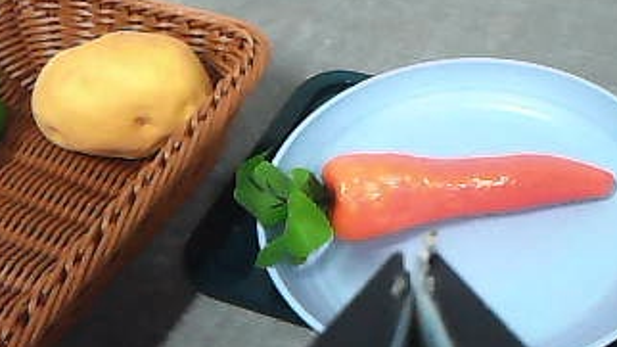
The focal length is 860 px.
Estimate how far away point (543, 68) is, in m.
0.46
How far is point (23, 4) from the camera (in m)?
0.50
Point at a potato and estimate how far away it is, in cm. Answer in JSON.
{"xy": [121, 92], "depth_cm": 41.7}
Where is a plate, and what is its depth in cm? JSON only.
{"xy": [591, 265], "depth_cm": 39.2}
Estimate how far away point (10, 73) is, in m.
0.50
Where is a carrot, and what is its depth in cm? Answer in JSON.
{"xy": [457, 190], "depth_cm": 39.8}
